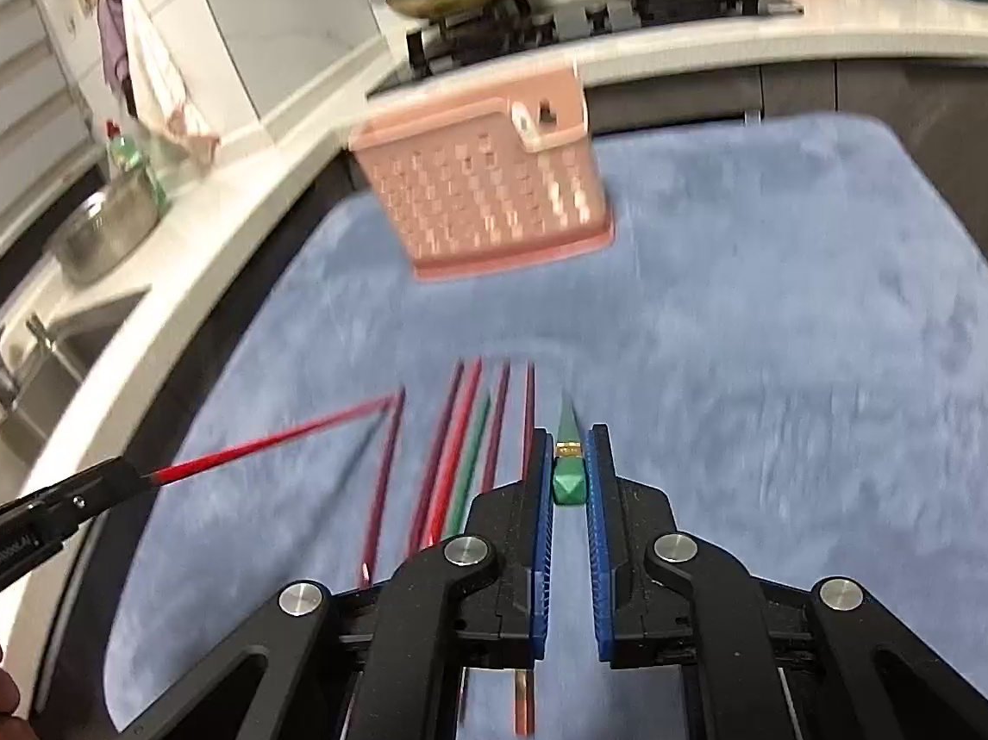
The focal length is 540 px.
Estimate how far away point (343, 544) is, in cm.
29.5
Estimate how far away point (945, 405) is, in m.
0.259
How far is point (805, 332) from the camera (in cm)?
32.9
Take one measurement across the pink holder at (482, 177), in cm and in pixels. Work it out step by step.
Physical size ≈ 16.1 cm
Edges: (459, 88), (501, 270)
Size in the image = √((501 − 459)² + (270 − 88)²) = 187 px
